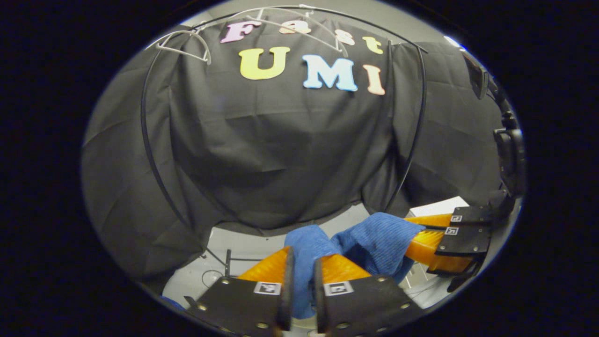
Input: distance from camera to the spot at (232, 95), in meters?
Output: 0.672 m.
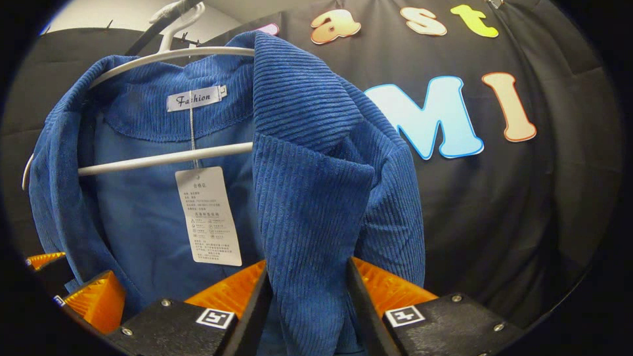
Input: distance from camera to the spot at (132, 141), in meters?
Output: 0.125 m.
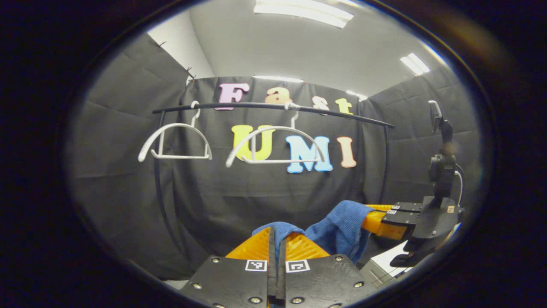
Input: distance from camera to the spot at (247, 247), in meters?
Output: 0.092 m.
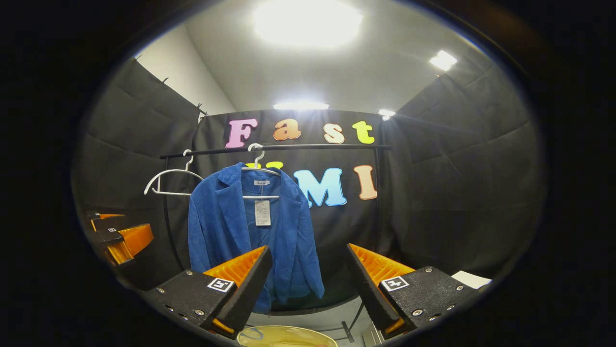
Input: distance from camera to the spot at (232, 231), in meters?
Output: 0.343 m.
